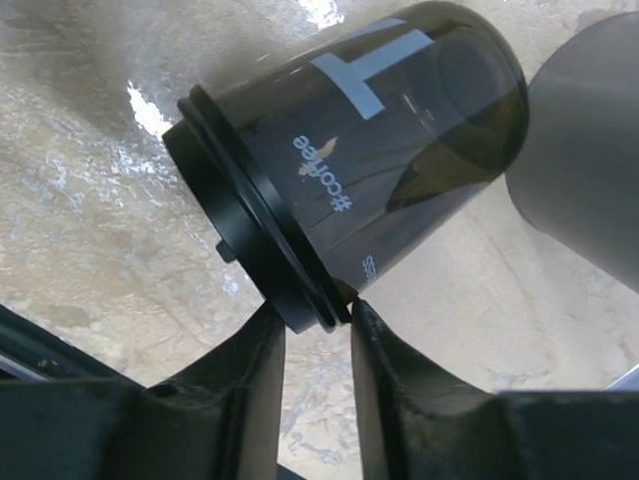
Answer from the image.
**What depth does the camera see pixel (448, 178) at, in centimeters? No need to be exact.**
13 centimeters.

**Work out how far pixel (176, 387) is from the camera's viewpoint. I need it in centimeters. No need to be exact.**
8 centimeters.

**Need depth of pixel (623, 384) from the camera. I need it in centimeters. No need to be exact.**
31 centimeters.

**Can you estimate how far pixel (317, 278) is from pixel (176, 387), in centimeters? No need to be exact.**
5 centimeters.

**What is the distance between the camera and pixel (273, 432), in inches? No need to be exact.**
4 inches.

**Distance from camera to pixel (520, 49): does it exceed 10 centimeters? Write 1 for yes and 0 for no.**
1

